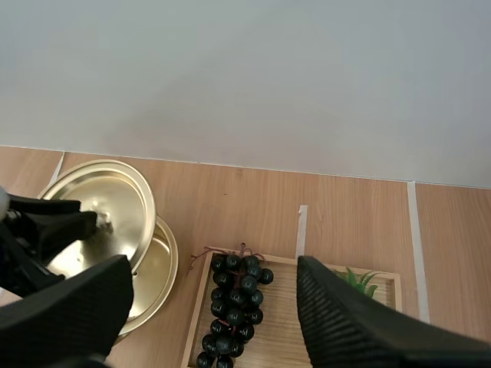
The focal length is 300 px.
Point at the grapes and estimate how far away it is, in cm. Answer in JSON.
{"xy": [234, 307], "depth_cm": 35.6}
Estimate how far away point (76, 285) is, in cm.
8.2
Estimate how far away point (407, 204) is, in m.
0.456
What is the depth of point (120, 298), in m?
0.104
